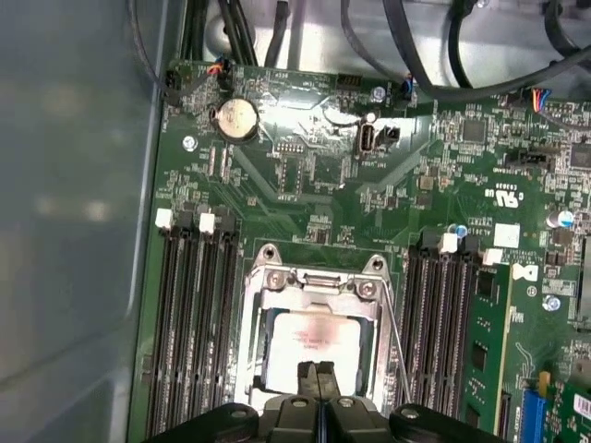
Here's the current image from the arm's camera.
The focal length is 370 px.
Let me know whether the thin lever rod located at (398, 343) is farther from the camera than 0.1m.
Answer:
Yes.
Distance of pixel (319, 88) from the lens in m? Reply in plain English.
Answer:
Pixel (319, 88) sits about 0.191m away.
Distance of pixel (483, 168) from camera < 0.076m?
Answer:
No.
how far pixel (319, 88) from the thin lever rod located at (398, 343)
Measure in m. Reply in plain English.
Answer:
It comes to 0.138m.
